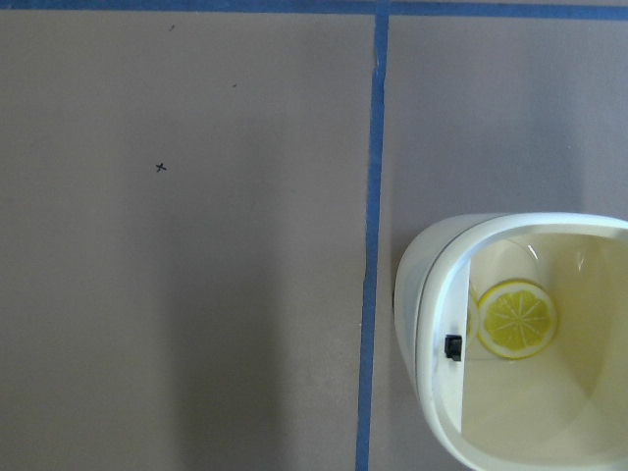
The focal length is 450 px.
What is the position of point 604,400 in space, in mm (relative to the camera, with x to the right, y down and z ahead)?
(181, 104, 281)

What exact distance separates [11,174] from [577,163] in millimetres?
442

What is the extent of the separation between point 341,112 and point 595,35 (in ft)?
0.648

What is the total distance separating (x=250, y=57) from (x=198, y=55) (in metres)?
0.040

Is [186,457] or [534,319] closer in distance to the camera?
[534,319]

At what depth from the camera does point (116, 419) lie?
37.1 centimetres

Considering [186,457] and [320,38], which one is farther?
[186,457]

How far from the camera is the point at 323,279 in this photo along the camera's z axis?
357 mm

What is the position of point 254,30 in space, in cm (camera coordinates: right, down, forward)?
(-4.6, -15.5, 34.7)

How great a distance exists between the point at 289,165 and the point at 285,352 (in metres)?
0.149

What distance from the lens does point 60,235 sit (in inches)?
14.27

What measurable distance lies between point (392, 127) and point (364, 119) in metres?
0.023

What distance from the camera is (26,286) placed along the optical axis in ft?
1.201

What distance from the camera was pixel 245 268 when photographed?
1.178 feet

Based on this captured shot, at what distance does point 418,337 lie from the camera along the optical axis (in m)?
0.225

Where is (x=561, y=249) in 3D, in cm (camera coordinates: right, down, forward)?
(18.5, 1.2, 34.0)

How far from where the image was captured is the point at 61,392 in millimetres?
371

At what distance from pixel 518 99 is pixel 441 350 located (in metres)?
0.219

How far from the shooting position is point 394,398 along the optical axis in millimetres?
362

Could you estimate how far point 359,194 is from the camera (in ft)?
1.155
